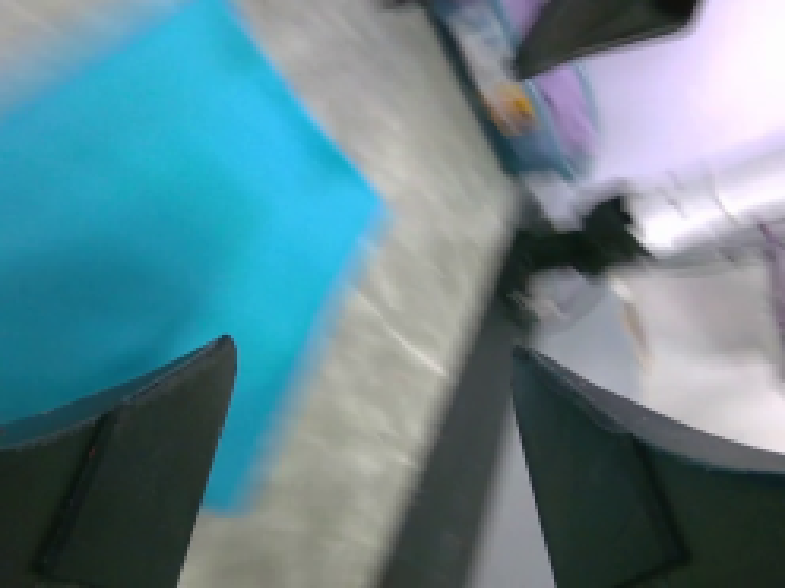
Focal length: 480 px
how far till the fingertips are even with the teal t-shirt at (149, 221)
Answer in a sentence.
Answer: Moving straight along its axis, the tool tip reaches the level of the teal t-shirt at (149, 221) after 10.1 cm.
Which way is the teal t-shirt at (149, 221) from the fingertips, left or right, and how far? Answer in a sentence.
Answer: With respect to the gripper tips, the lateral displacement of the teal t-shirt at (149, 221) is 11.8 cm left.
